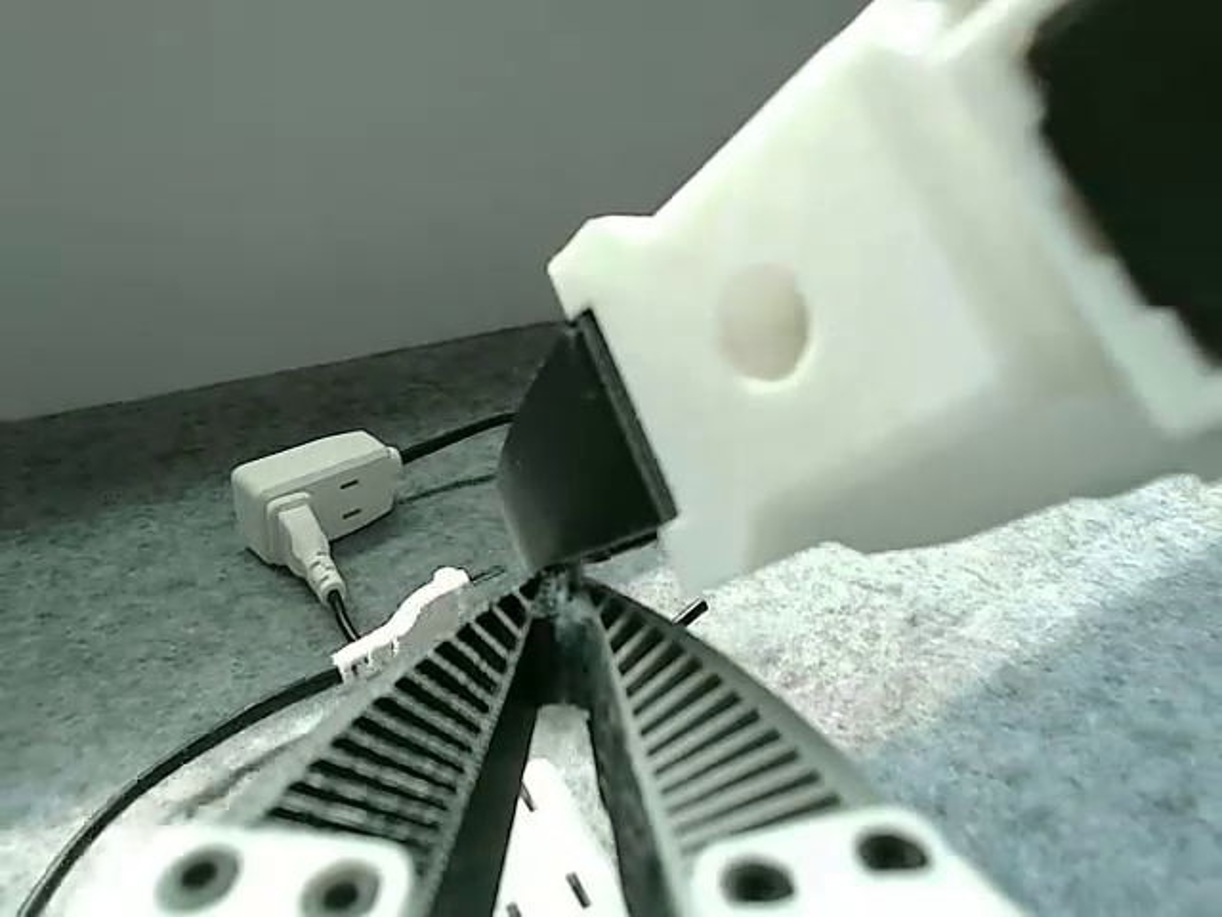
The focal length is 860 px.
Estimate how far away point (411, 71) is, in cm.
39.5
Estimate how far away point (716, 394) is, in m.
0.083
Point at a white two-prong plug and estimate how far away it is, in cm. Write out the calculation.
Location: (308, 495)
Opposite edges: (273, 563), (340, 435)
Size in pixels = sqrt((340 - 273)^2 + (563 - 435)^2) = 144 px
Real size ≈ 4.8 cm
Distance from the camera = focal length * real size / size in pixels = 860 * 4.8 / 144 = 28.7 cm
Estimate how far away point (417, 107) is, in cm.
40.3
